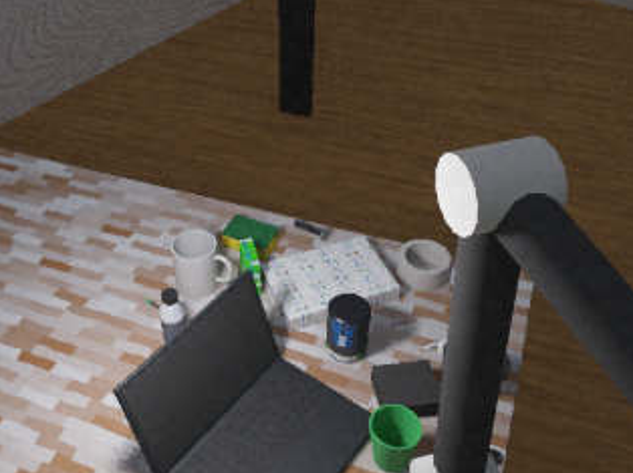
Can you see whether the spot at (105, 403) or the book at (325, 276) is farther from the camera?
the book at (325, 276)

Quick one: the spot at (424, 242) nearer the lens than the spot at (244, 439)?
no

How far off is the box at (408, 387) from whoever took this picture (cm)? Round it. Spell it out.
one hundred thirty-one centimetres

is the spot at (61, 200) nearer to camera compared to the spot at (291, 329)
no

Does the can at (347, 327) sit beyond the 300 centimetres mark from the camera?
no

Where along the depth axis is the spot at (148, 329), counting from the camera (cm)? Round it. Spell it out.
one hundred forty-three centimetres

Tell me the distance between the book at (325, 276) and the box at (408, 387). (in cm) Round it. Spell it out.
twenty-nine centimetres

